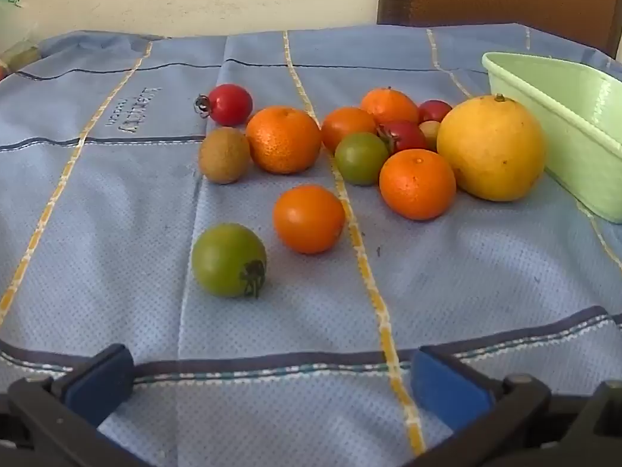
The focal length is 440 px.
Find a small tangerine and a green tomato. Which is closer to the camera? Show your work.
Small tangerine: pixel (307, 218), depth ~ 18.2 cm
Green tomato: pixel (229, 260), depth ~ 16.1 cm
Compare the depths: 16.1 < 18.2
Closer: green tomato
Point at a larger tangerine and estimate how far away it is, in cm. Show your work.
Position in the image: (283, 138)
Edge pixels: (245, 140), (321, 140)
Apparent size = 321 - 245 = 76 px
True size ~ 4.0 cm
Depth = focal length * true size / apparent size = 440 * 4.0 / 76 = 23.2 cm
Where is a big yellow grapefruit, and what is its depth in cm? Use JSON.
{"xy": [492, 147], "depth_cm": 20.3}
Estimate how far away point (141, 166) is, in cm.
24.6
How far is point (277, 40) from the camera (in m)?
0.45
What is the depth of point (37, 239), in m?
0.20
